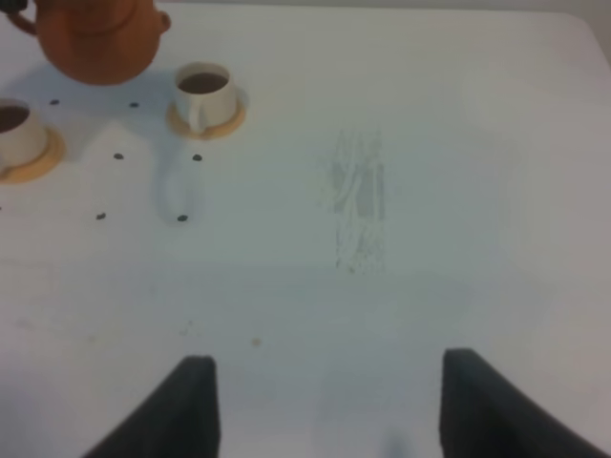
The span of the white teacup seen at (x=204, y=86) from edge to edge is fifty-five millimetres.
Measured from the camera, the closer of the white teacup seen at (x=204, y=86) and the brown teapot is the brown teapot.
